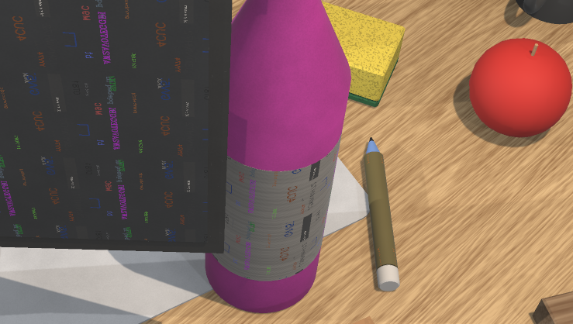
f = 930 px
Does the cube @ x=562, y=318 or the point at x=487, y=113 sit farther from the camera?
The point at x=487, y=113
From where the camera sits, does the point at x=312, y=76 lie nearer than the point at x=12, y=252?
Yep
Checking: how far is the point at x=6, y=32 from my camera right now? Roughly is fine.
376 mm
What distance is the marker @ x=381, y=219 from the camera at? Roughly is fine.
645 mm
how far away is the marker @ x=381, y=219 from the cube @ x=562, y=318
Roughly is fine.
136 mm
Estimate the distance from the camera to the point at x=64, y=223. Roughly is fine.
480 mm
